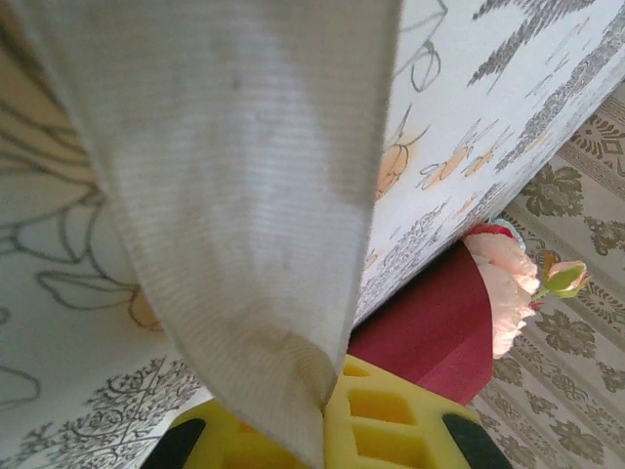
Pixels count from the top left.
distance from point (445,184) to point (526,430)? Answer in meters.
Straight line: 0.662 meters.
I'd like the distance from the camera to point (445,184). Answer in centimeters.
I'd say 12.8 centimeters.
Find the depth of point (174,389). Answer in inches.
The camera is 3.4 inches from point (174,389).
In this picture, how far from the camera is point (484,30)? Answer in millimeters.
Estimated at 63 millimeters.
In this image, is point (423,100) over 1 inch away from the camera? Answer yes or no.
yes
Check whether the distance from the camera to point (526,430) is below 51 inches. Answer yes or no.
yes
